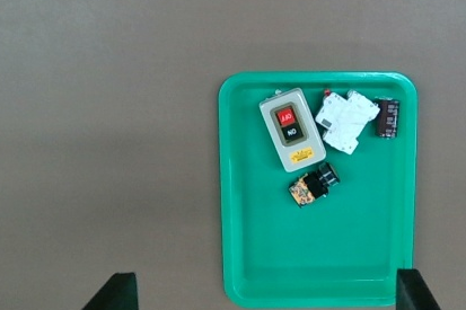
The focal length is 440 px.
check: width of the green tray at (334,250) < 10 cm? Answer: No
